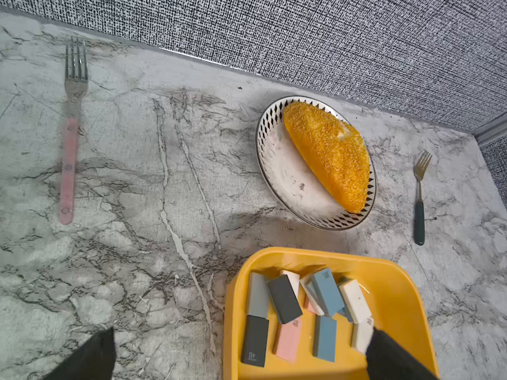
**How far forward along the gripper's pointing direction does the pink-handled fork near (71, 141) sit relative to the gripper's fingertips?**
~21.7 cm

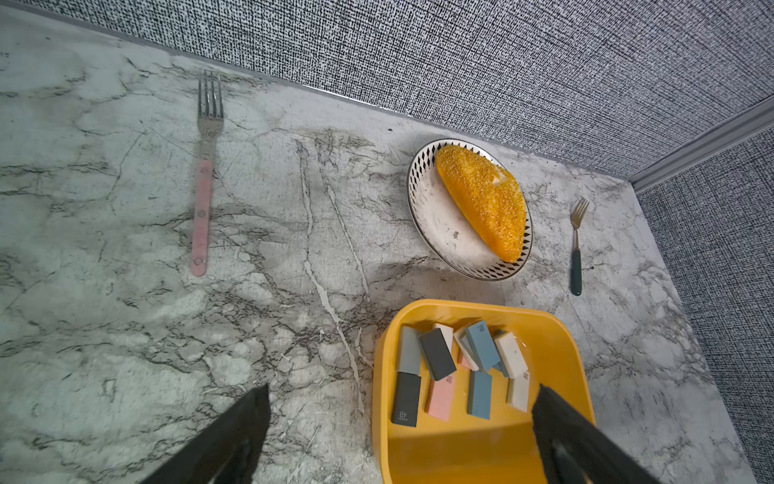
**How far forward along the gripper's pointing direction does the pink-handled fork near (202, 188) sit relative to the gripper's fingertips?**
~20.2 cm

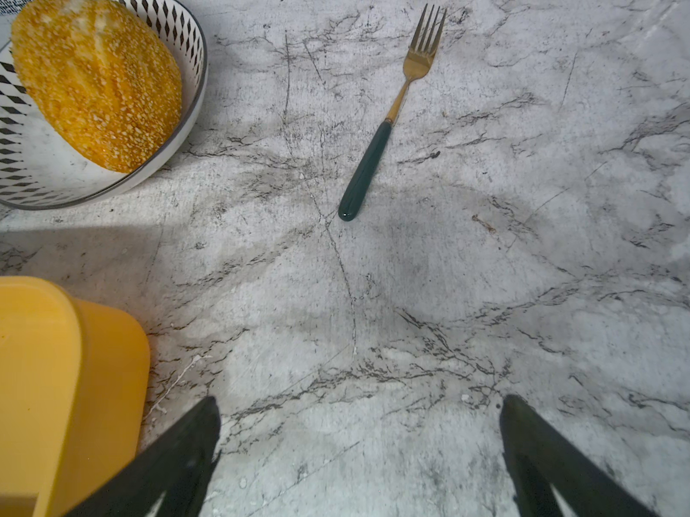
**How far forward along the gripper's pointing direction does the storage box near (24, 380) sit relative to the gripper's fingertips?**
~8.1 cm

